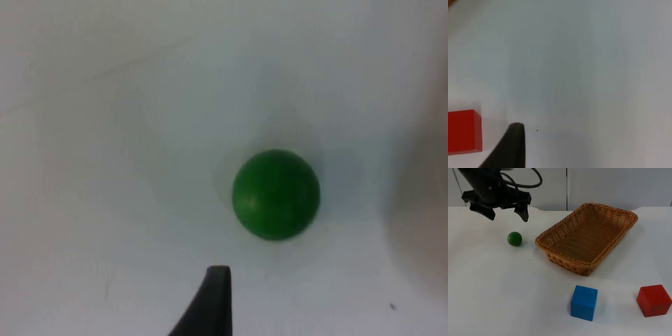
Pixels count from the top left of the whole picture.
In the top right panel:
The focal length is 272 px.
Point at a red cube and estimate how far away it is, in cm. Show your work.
Pixel: (457, 131)
Edges: (456, 110), (457, 153)
Span in the image = √((457 - 456)² + (153 - 110)²) = 43 px
Physical span ≈ 5.0 cm
Depth = focal length · physical span / span in the image = 272 · 5.0 / 43 = 31.6 cm
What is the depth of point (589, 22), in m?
0.435
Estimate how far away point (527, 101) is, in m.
0.388
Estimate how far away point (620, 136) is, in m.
0.370
